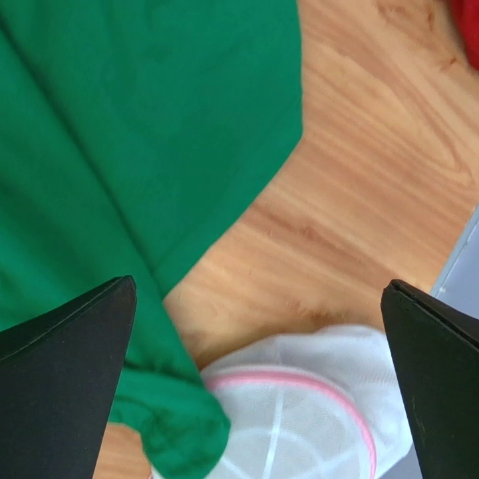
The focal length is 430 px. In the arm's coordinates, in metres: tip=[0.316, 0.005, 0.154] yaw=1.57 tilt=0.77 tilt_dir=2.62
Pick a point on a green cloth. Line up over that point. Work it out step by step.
Green cloth: at (70, 130)
Spot straight below the gripper: (166, 219)
Offset right in the image: about -0.050 m
Offset up in the image: about 0.055 m
Image right, in the arm's axes = (cos(yaw), sin(yaw)) = (cos(1.57), sin(1.57)) = (0.001, 1.000)
Image up, in the arm's axes = (-sin(yaw), cos(yaw)) = (-1.000, 0.001)
Move = offset right * image right + offset up * image up = -0.050 * (0.001, 1.000) + 0.055 * (-1.000, 0.001) = (-0.055, -0.050) m
New position = tip + move = (0.316, 0.005) + (-0.055, -0.050) = (0.261, -0.045) m
Length of the move = sqrt((-0.055)^2 + (-0.050)^2) = 0.074 m
Already lined up (within 0.02 m)? 0.074 >= 0.02, so no
